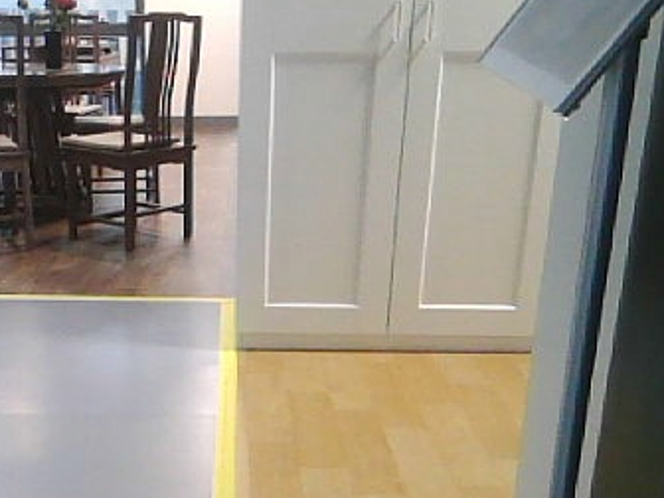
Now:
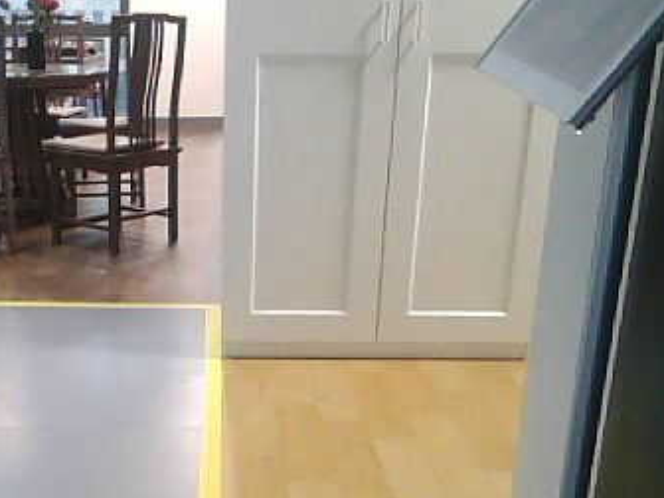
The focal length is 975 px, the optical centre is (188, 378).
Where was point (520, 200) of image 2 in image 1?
[529, 196]
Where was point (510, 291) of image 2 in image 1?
[519, 286]
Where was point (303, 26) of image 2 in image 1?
[317, 26]
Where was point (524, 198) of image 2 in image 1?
[533, 194]
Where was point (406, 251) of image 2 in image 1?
[417, 246]
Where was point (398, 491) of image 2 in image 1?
[407, 476]
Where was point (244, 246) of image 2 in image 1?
[258, 240]
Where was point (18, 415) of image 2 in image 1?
[39, 404]
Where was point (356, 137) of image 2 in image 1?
[369, 134]
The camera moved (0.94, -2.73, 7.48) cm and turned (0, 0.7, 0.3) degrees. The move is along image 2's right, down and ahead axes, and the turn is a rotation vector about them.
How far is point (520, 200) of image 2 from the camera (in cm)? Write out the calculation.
Match in image 1: (529, 196)
Lens distortion: small
Corrected for the turn = (529, 196) rotated by (0, -0.7, -0.3) degrees = (515, 195)
Shift in x = 515 - 520 = -5 px, too small to triangulate
Estimated depth ~ 288.4 cm
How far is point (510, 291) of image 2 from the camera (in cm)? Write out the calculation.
Match in image 1: (519, 286)
Lens distortion: small
Corrected for the turn = (519, 286) rotated by (0, -0.7, -0.3) degrees = (505, 285)
Shift in y = 285 - 291 = -6 px, too small to triangulate
Estimated depth ~ 298.2 cm
